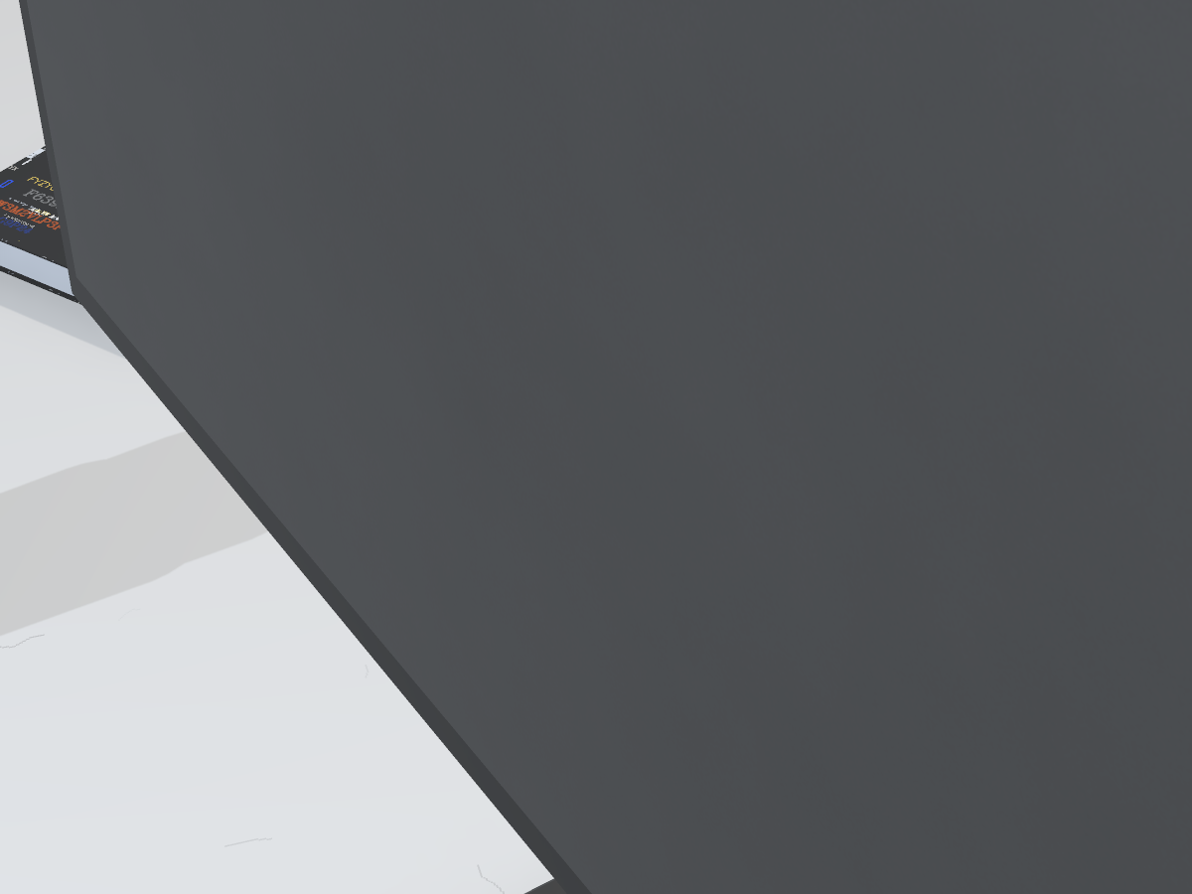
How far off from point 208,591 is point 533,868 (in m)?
0.167

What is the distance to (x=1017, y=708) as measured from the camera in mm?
284

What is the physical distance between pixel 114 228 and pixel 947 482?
354 millimetres

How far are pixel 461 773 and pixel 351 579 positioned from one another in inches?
6.12

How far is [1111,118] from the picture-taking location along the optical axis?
23.0cm

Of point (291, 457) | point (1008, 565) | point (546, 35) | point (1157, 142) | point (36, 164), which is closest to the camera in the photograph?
point (1157, 142)

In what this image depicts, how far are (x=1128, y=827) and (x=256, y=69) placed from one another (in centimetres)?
25.9

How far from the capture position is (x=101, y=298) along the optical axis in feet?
2.014

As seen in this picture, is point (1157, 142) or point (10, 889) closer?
point (1157, 142)

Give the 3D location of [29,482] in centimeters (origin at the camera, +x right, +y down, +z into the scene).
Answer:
(-20.6, 1.3, 75.8)

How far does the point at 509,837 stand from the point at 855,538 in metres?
0.342

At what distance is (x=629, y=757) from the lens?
1.317 ft

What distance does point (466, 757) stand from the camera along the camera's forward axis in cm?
48.2

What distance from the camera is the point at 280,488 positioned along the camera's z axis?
1.738 feet

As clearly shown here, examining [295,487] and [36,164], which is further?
[36,164]

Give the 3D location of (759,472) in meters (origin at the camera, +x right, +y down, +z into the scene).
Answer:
(0.025, 0.004, 0.322)

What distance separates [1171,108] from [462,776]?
17.95 inches

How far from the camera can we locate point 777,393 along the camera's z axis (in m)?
0.310

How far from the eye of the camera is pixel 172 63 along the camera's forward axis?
489mm

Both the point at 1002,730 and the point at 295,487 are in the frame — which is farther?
the point at 295,487

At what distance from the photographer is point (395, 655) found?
49.8cm

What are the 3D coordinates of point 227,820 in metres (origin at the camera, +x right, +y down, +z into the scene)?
(-0.111, 0.113, 0.630)

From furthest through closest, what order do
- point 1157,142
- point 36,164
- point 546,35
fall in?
point 36,164 > point 546,35 > point 1157,142
